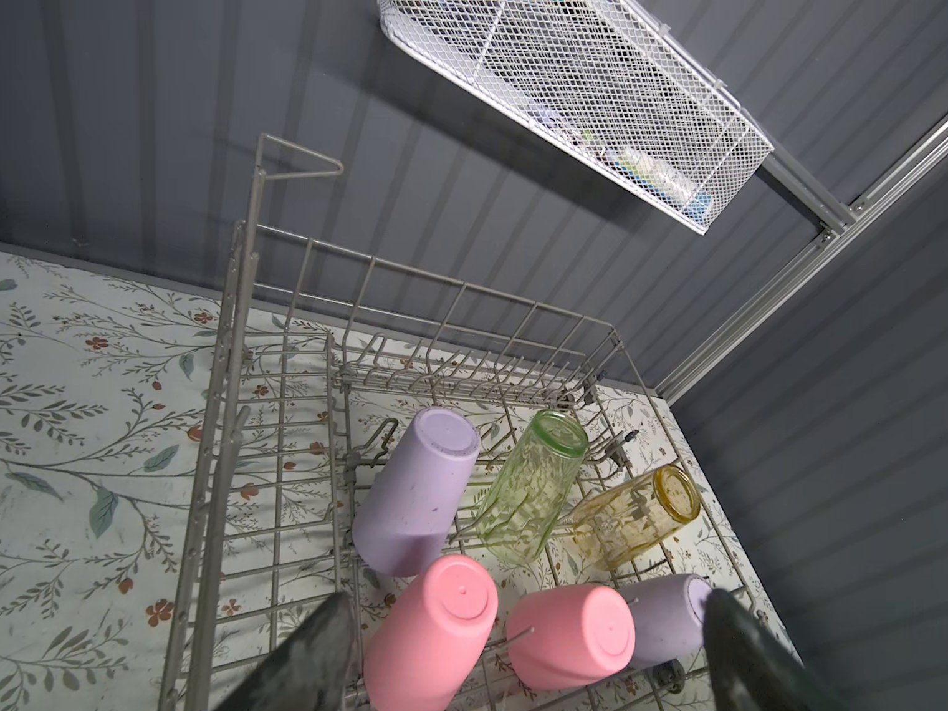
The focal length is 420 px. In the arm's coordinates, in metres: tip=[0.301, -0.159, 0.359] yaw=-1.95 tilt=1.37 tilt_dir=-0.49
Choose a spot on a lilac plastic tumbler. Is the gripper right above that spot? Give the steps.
Lilac plastic tumbler: at (409, 507)
Spot straight below the gripper: below the picture
Offset right in the picture ≈ 0.015 m
Offset up in the picture ≈ 0.154 m
Picture right, in the arm's axes = (cos(yaw), sin(yaw)) = (cos(-1.95), sin(-1.95)) = (-0.370, -0.929)
Picture up, in the arm's axes = (-sin(yaw), cos(yaw)) = (0.929, -0.370)
Move = offset right × picture right + offset up × picture up = 0.015 × (-0.370, -0.929) + 0.154 × (0.929, -0.370) = (0.138, -0.071) m
Goal = tip + move = (0.301, -0.159) + (0.138, -0.071) = (0.439, -0.230) m
Length of the move = √(0.138² + (-0.071)²) = 0.155 m
Lined up (within 0.02 m)? 0.155 ≥ 0.02, so no
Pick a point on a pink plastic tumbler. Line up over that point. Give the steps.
Pink plastic tumbler: at (429, 640)
Spot straight below the gripper: below the picture
Offset right in the picture ≈ 0.048 m
Offset up in the picture ≈ 0.066 m
Picture right, in the arm's axes = (cos(yaw), sin(yaw)) = (cos(-1.95), sin(-1.95)) = (-0.370, -0.929)
Picture up, in the arm's axes = (-sin(yaw), cos(yaw)) = (0.929, -0.370)
Move = offset right × picture right + offset up × picture up = 0.048 × (-0.370, -0.929) + 0.066 × (0.929, -0.370) = (0.044, -0.069) m
Goal = tip + move = (0.301, -0.159) + (0.044, -0.069) = (0.345, -0.228) m
Length of the move = √(0.044² + (-0.069)²) = 0.082 m
Lined up already (within 0.02 m)? 0.082 ≥ 0.02, so no
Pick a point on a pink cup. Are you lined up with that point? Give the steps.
Pink cup: at (579, 648)
Spot straight below the gripper: below the picture
Offset right in the picture ≈ 0.172 m
Offset up in the picture ≈ 0.084 m
Picture right, in the arm's axes = (cos(yaw), sin(yaw)) = (cos(-1.95), sin(-1.95)) = (-0.370, -0.929)
Picture up, in the arm's axes = (-sin(yaw), cos(yaw)) = (0.929, -0.370)
Move = offset right × picture right + offset up × picture up = 0.172 × (-0.370, -0.929) + 0.084 × (0.929, -0.370) = (0.014, -0.191) m
Goal = tip + move = (0.301, -0.159) + (0.014, -0.191) = (0.315, -0.350) m
Length of the move = √(0.014² + (-0.191)²) = 0.192 m
Lined up (within 0.02 m)? 0.192 ≥ 0.02, so no
